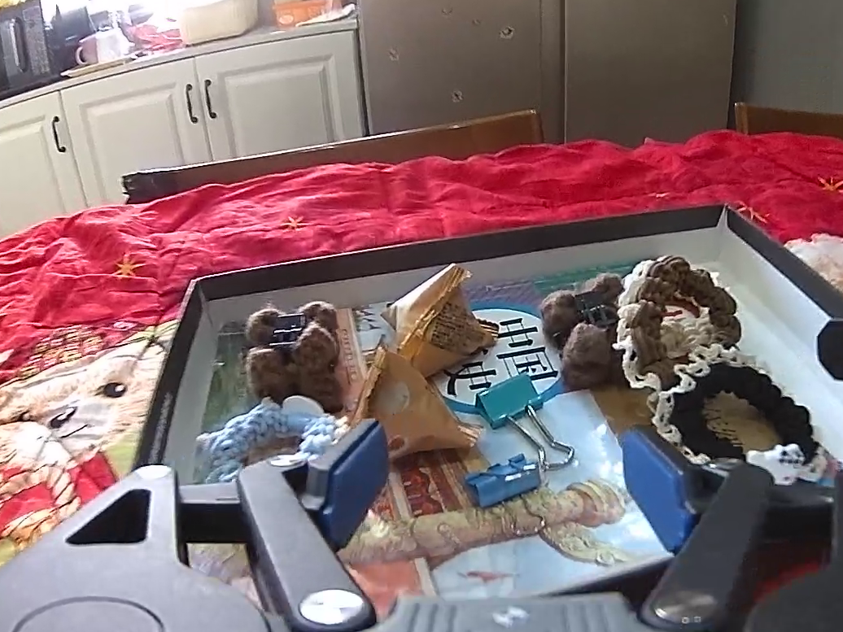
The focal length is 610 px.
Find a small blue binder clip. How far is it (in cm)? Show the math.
Position in the image: (502, 480)
Edges: (471, 496), (539, 466)
Size in pixels = √((539 − 471)² + (496 − 466)²) = 74 px
Actual size ≈ 2.8 cm
Depth = focal length × actual size ÷ size in pixels = 610 × 2.8 ÷ 74 = 23.1 cm
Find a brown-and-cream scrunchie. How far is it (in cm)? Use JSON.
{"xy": [680, 298], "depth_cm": 28.4}
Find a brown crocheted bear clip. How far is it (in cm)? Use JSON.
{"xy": [295, 352], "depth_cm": 24.9}
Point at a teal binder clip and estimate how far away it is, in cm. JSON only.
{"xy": [509, 400], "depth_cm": 25.7}
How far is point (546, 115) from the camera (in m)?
1.375
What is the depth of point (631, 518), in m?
0.210
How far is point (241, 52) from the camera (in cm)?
143.9
